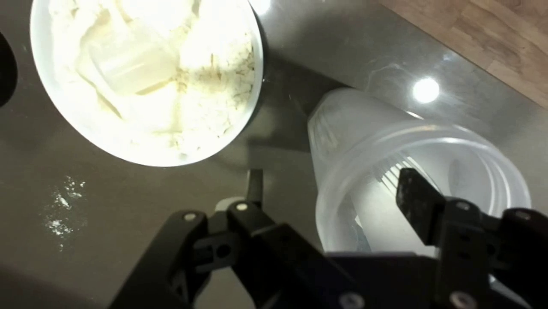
[INFO] range to the spot at column 104, row 163: 33 cm
[INFO] range to the spot at column 199, row 75: 24 cm
[INFO] range to the spot at column 16, row 118: 31 cm
[INFO] range to the spot at column 320, row 291: 7 cm
[INFO] range to the spot at column 90, row 203: 34 cm
